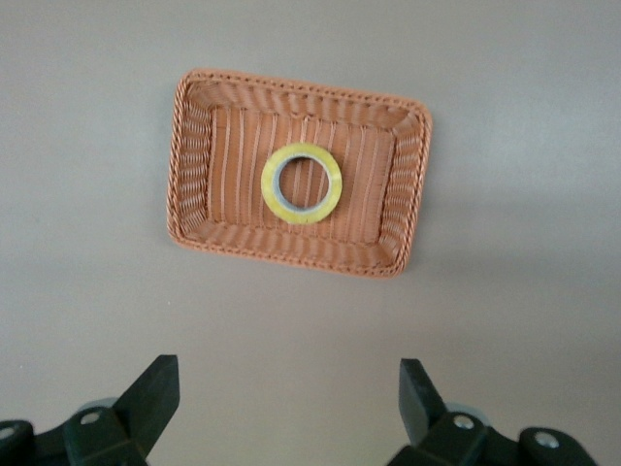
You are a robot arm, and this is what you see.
Question: Tell me whether the jaws would still fall short of the tape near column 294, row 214 once pushed 26 cm along their axis. (Y/N)
Answer: Y

Question: tell me up or down in the wrist image to point at the tape
Answer: up

